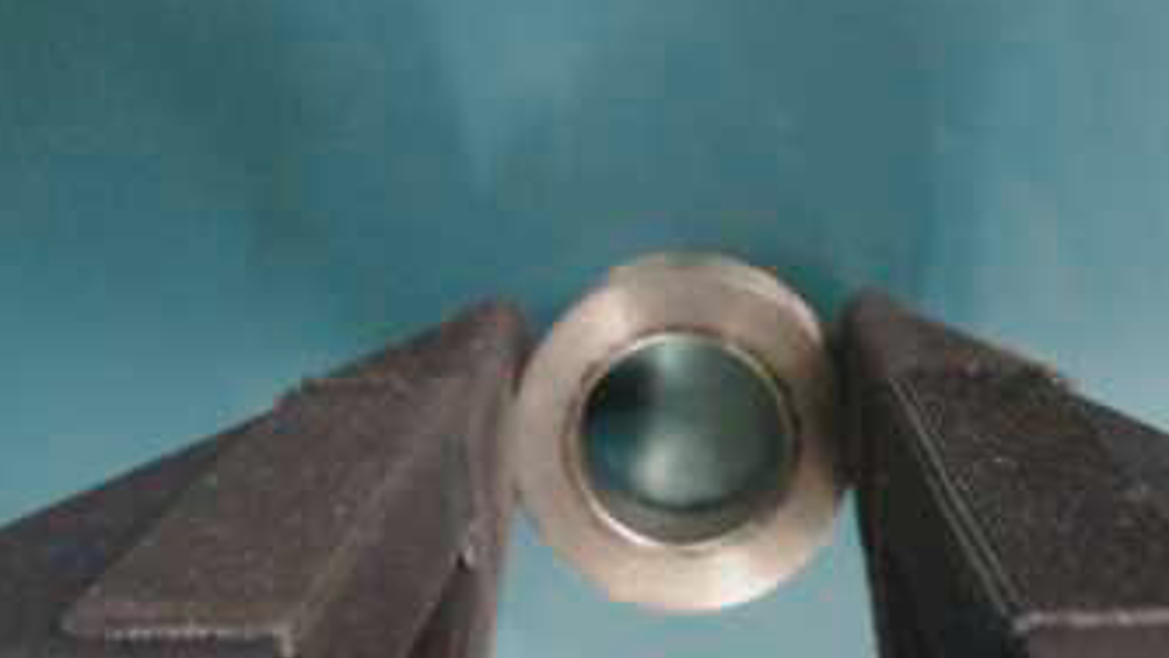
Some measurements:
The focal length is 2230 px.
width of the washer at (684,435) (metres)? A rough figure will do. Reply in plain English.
0.02 m, roughly.

